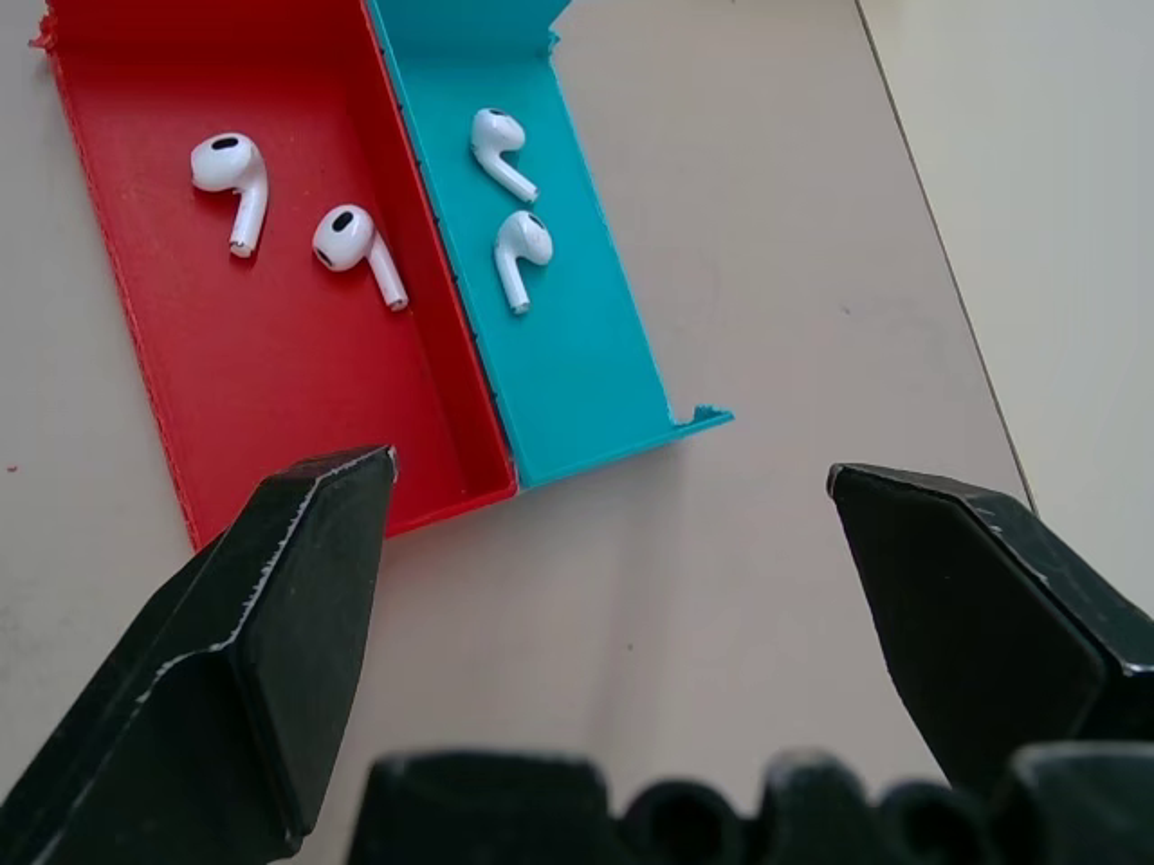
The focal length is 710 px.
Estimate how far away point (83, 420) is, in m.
0.166
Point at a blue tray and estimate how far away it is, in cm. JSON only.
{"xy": [613, 388], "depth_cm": 23.2}
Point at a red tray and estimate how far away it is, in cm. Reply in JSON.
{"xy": [164, 413], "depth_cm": 17.2}
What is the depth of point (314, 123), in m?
0.205
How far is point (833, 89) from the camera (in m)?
0.328
